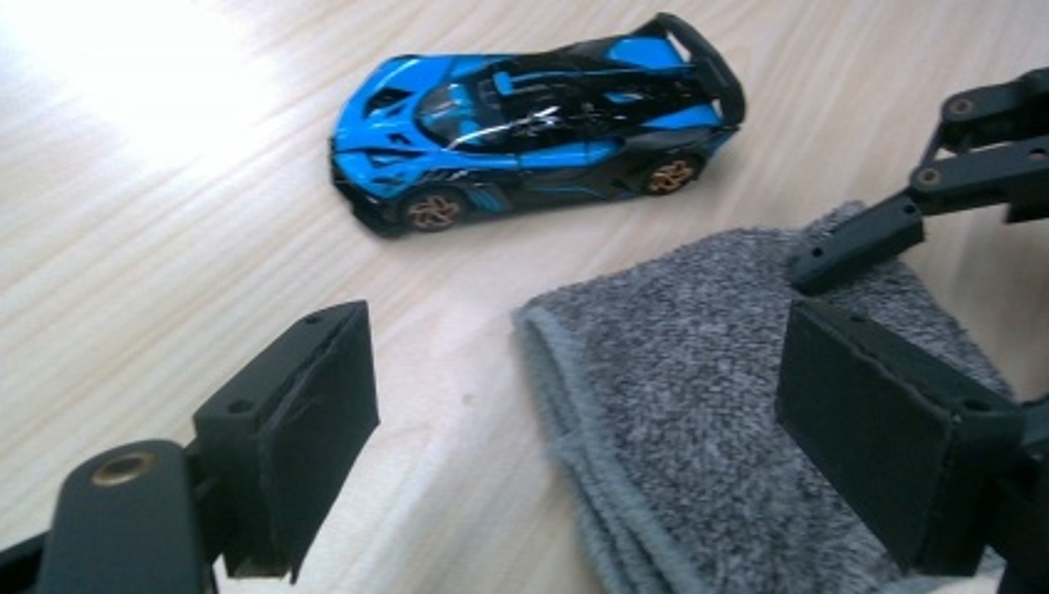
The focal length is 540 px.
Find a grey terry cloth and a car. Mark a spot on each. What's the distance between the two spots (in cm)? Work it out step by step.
Grey terry cloth: pixel (716, 516), depth ≈ 13.8 cm
Car: pixel (478, 134), depth ≈ 18.6 cm
Offset across the image ≈ 13.0 cm
Depth offset = 18.6 - 13.8 = 4.8 cm
Total distance = √(offset across the image² + depth offset²) = √(13.0² + 4.8²) = 13.9 cm
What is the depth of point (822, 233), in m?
0.18
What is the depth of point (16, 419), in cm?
14.8
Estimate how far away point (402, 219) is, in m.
0.18
